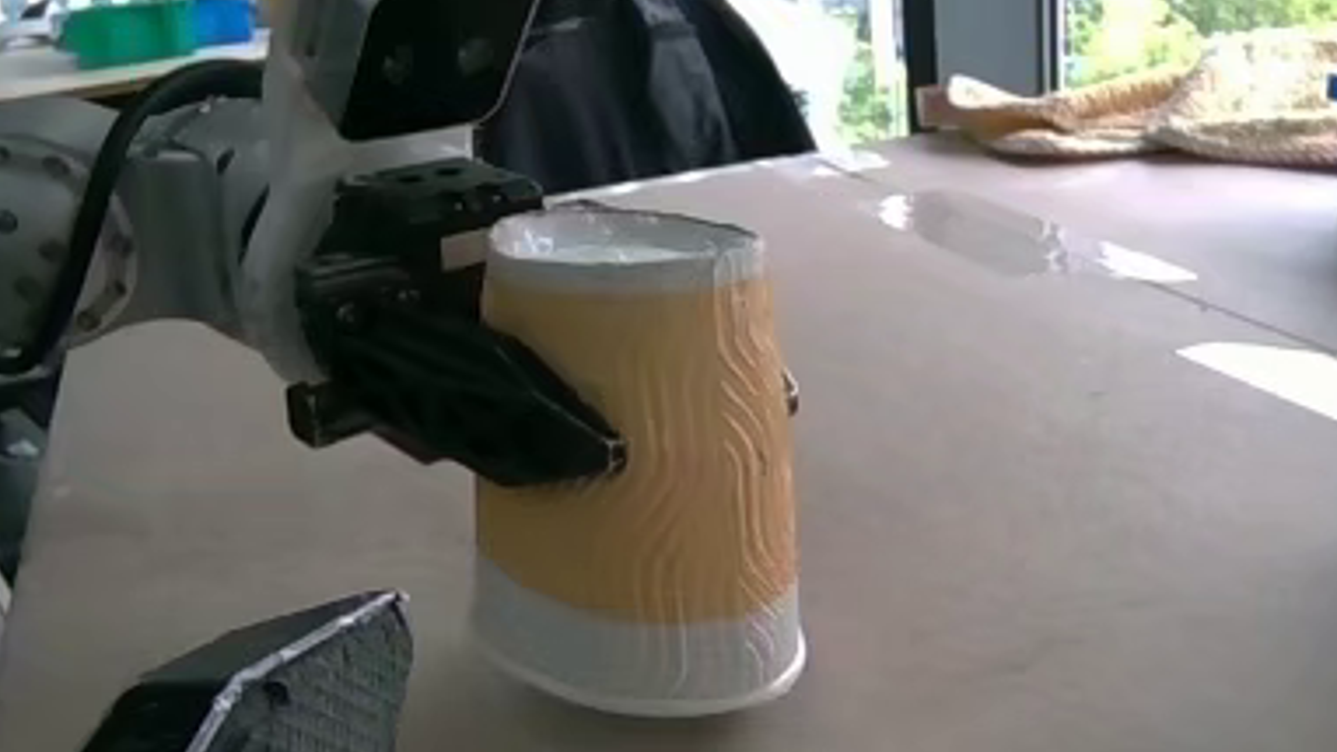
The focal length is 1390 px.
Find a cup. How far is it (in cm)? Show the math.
Pixel: (635, 589)
Opposite edges: (638, 211), (638, 711)
Span in the image = 711 − 211 = 500 px
True span ≈ 10.0 cm
Distance from the camera = focal length × true span / span in the image = 1390 × 10.0 / 500 = 27.8 cm
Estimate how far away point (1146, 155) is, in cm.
74.2
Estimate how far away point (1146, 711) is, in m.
0.28
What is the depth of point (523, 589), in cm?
27.5
